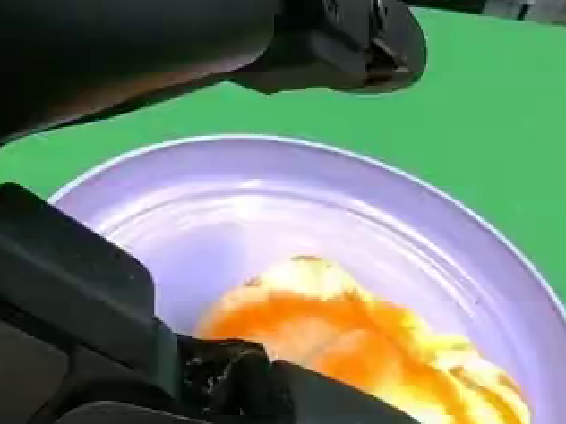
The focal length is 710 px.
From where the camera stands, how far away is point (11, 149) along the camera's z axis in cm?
31.0

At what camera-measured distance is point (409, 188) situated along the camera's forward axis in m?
0.302

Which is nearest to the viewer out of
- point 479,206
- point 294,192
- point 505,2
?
point 294,192

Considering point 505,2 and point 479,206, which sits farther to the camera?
point 505,2

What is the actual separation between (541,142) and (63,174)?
269mm

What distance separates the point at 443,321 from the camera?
0.886ft

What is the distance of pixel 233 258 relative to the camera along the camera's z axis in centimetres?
27.4

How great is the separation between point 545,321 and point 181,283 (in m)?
0.134

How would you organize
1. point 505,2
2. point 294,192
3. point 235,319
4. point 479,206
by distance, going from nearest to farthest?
1. point 235,319
2. point 294,192
3. point 479,206
4. point 505,2

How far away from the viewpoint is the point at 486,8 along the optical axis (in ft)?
3.168

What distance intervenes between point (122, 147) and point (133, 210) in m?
0.064

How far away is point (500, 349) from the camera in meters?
0.258

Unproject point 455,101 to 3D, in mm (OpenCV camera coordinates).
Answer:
(105, -68, 434)

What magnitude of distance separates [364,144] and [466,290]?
0.118m

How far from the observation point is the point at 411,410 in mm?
182

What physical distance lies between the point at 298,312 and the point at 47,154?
162mm

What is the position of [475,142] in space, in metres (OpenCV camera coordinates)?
(0.108, -0.039, 0.397)

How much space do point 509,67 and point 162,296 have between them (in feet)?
1.114

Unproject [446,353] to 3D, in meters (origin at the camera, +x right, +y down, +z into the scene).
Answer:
(0.053, 0.046, 0.227)

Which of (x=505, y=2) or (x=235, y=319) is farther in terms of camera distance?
(x=505, y=2)

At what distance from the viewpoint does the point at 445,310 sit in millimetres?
274

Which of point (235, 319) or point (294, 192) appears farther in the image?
point (294, 192)

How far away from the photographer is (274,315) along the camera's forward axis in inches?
7.94
